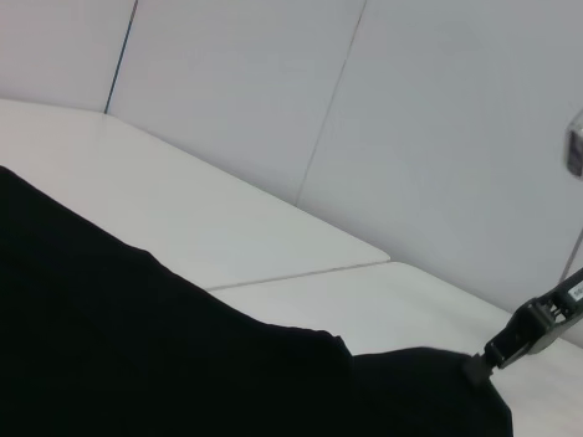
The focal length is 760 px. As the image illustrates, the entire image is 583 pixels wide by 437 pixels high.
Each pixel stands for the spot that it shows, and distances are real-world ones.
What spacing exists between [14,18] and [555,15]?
690mm

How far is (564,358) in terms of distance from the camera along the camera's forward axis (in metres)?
0.83

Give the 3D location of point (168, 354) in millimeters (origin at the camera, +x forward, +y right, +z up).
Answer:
(513, -83, -92)

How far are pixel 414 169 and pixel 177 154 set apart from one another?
34.5cm

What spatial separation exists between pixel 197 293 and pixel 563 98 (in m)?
0.51

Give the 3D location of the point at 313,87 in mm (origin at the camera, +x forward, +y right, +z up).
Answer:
(1029, 31, 179)

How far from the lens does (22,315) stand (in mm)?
498

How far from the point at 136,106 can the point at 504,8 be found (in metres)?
0.56

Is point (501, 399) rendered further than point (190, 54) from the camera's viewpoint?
No

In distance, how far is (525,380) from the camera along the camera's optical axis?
0.71 meters

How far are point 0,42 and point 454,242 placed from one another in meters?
0.65

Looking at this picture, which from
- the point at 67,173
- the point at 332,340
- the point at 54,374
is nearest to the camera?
the point at 54,374

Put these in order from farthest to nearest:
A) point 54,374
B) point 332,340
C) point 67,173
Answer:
point 67,173 → point 332,340 → point 54,374

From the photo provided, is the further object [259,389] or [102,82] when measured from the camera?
[102,82]

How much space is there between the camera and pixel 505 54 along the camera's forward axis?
907 millimetres

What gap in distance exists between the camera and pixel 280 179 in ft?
3.51

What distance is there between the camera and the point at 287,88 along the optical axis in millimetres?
1049

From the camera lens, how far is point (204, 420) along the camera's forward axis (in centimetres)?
45.1

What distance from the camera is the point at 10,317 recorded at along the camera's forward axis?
0.49 metres

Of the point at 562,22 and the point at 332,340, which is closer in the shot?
the point at 332,340

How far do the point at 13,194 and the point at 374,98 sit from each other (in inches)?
19.22

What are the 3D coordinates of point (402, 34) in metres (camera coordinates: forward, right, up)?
(0.964, 0.141, 0.236)

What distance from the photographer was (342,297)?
0.76 meters
